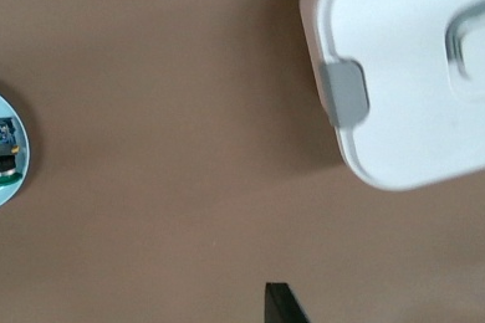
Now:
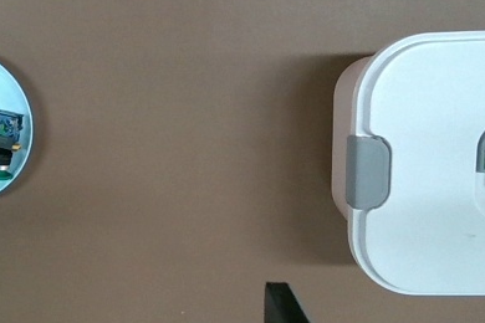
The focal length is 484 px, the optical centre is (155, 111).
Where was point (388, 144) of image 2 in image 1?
[358, 63]
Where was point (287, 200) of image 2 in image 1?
[282, 120]
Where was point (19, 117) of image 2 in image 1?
[8, 121]
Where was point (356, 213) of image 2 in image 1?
[342, 133]
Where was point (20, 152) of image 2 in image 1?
[21, 151]
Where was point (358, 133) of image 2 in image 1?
[327, 59]
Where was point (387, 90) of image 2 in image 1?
[344, 11]
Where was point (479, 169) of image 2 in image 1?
[450, 60]
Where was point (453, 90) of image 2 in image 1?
out of view
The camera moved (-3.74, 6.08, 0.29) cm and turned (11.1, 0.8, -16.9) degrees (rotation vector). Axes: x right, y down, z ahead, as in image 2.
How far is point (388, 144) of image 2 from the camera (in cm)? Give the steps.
In image 1: (358, 63)
Lens distortion: small
With the camera's turn undone = (358, 63) rotated by (-11.1, -0.8, 16.9) degrees = (344, 216)
Shift in y = 216 - 144 = 72 px
Pixels from centre = 216 - 111 = 105 px
Depth = (focal length · move down - pixels from centre · move ahead) / shift = (484 · 6.08 - 105 · 0.29) / 72 = (2942.72 - 30.45) / 72 = 2912.27 / 72 = 40.4 cm
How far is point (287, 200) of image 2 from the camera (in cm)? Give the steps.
In image 1: (282, 120)
Lens distortion: small
With the camera's turn undone = (282, 120) rotated by (-11.1, -0.8, 16.9) degrees = (256, 251)
Shift in y = 251 - 200 = 51 px
Pixels from centre = 251 - 111 = 140 px
Depth = (focal length · move down - pixels from centre · move ahead) / shift = (484 · 6.08 - 140 · 0.29) / 51 = (2942.72 - 40.6) / 51 = 2902.12 / 51 = 56.9 cm
